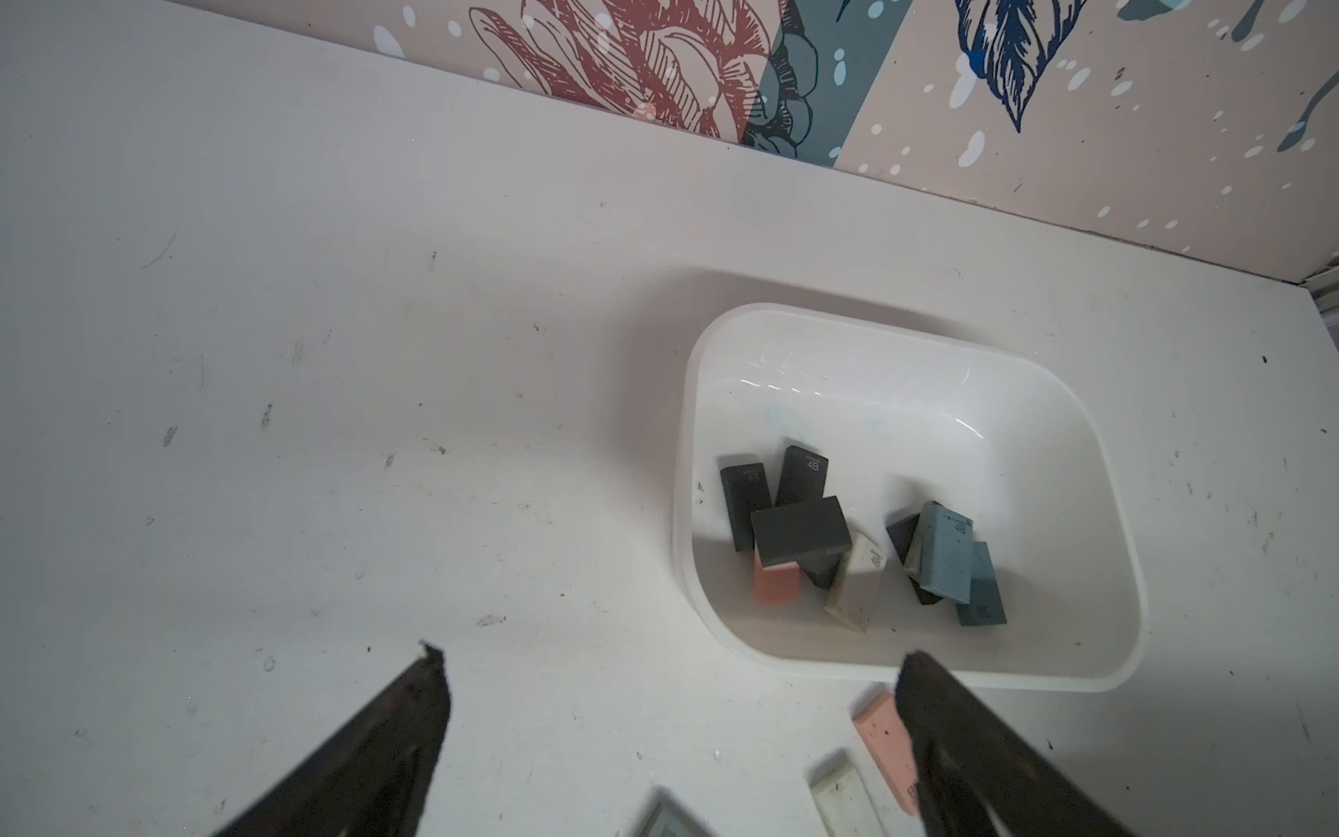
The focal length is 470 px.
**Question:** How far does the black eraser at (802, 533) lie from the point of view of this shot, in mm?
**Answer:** Roughly 231 mm from the viewpoint.

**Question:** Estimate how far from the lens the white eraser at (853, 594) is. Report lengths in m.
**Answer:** Somewhere near 0.256 m.

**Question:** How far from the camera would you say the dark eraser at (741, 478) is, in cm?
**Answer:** About 26.7 cm from the camera.

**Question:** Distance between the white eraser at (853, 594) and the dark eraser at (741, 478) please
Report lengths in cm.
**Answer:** Close to 8.3 cm.

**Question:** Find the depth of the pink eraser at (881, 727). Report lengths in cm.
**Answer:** About 24.2 cm.

